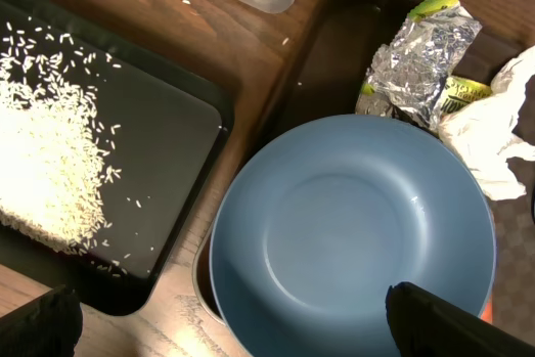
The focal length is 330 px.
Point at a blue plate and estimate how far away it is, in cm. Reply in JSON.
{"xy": [351, 235], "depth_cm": 27.8}
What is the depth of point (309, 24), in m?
0.271
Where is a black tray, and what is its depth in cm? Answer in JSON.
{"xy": [178, 133], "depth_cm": 27.4}
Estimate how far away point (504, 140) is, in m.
0.248
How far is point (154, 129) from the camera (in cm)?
27.4
